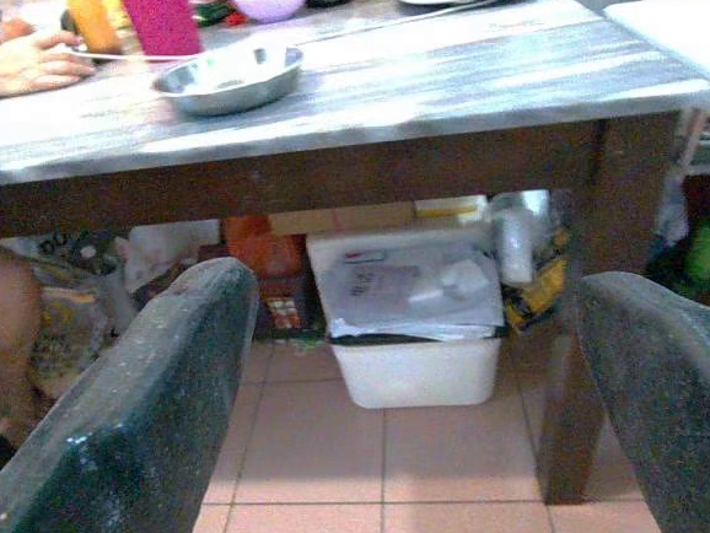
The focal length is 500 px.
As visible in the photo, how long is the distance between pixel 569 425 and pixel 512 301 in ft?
1.135

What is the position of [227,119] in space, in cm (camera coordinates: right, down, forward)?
(-11.7, -13.5, 46.2)

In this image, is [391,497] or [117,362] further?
[391,497]

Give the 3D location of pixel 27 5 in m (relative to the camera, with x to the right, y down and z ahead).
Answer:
(-0.611, -0.488, 0.942)

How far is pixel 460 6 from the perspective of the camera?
27.18 inches

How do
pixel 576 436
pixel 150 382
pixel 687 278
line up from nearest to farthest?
pixel 150 382
pixel 576 436
pixel 687 278

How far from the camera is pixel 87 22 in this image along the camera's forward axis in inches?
28.76

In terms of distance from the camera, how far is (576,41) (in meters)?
0.500

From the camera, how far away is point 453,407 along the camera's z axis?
100.0cm

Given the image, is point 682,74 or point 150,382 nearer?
point 150,382

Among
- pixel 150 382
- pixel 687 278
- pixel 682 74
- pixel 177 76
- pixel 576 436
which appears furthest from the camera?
pixel 687 278

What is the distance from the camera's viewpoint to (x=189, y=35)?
0.703 m

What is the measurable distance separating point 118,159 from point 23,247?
2.592 feet

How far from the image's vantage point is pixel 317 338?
1.212 m

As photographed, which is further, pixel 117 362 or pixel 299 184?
pixel 299 184

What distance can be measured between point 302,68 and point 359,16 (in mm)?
265

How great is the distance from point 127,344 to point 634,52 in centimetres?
51.6

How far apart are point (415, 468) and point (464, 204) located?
521mm

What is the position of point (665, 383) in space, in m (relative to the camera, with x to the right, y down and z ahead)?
(0.045, 0.017, 0.072)

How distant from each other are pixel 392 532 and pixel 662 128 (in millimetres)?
735

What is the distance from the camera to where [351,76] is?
0.514m

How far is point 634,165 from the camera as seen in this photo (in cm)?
42.7

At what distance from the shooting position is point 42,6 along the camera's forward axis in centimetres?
94.4
